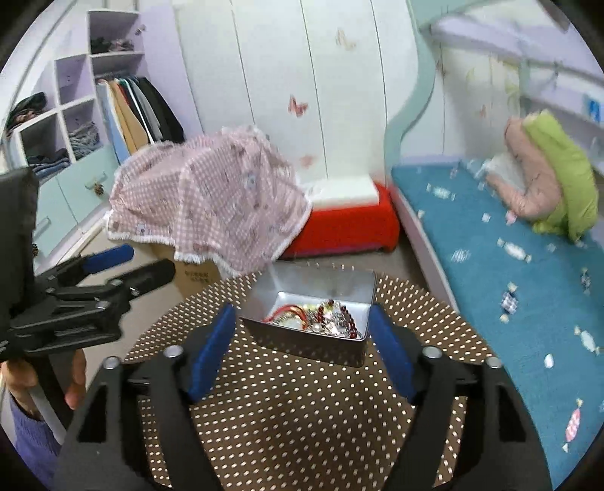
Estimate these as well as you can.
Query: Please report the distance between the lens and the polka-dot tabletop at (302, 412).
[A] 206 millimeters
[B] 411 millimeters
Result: A
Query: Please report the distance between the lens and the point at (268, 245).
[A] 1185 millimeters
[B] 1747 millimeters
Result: A
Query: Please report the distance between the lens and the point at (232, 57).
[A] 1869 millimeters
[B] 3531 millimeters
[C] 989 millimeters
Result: C
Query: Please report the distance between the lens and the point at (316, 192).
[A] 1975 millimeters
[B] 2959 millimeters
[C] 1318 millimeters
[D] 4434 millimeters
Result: C
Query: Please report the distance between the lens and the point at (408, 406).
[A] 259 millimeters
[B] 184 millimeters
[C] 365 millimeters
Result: B
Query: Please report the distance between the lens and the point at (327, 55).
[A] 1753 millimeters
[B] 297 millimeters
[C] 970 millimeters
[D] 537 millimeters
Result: C
